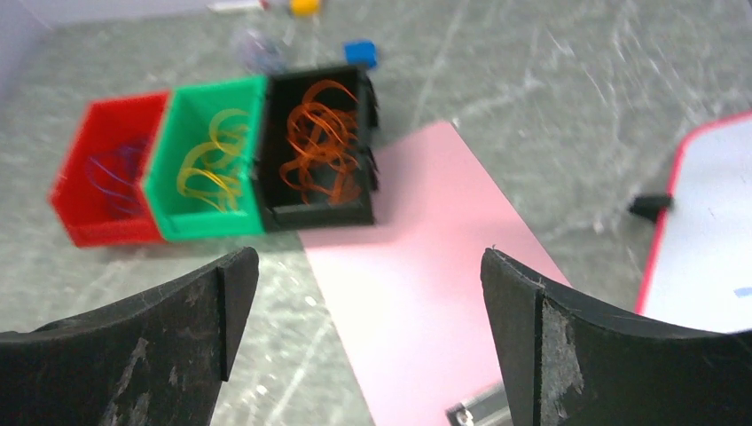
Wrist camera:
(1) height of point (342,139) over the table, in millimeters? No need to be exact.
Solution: 29
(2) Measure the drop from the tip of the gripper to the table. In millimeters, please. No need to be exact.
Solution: 242
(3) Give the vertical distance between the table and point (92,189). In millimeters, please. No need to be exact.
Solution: 43
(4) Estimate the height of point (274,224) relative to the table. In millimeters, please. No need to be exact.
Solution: 38
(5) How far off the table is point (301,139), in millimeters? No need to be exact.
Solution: 33
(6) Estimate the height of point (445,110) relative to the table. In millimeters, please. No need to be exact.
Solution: 0
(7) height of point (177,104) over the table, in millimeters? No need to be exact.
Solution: 77
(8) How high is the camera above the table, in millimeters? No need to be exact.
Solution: 381
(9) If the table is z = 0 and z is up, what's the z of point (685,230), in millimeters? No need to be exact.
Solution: 45
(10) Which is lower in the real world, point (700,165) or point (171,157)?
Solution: point (700,165)
